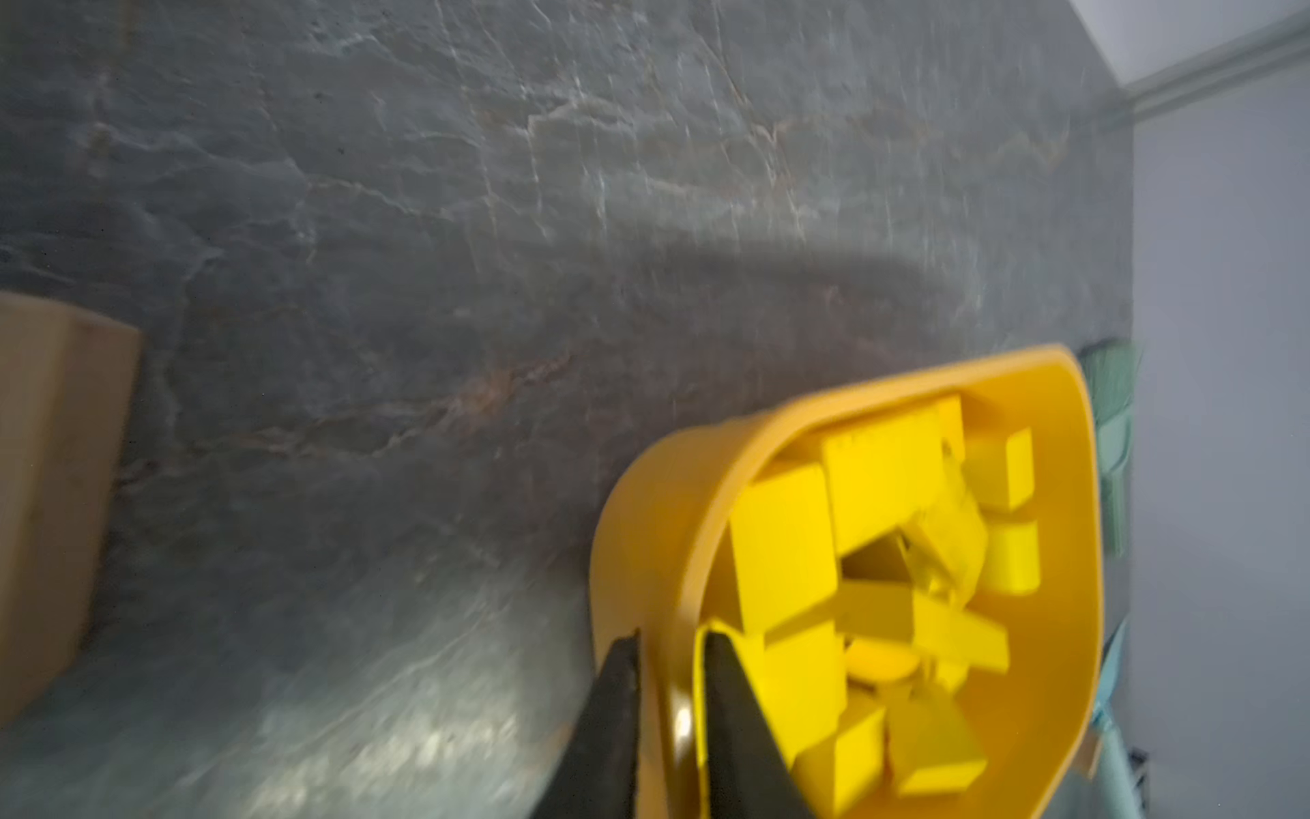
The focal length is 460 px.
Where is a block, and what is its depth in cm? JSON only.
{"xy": [889, 612], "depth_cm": 14.4}
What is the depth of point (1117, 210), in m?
0.490
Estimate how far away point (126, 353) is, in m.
0.091
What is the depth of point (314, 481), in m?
0.107
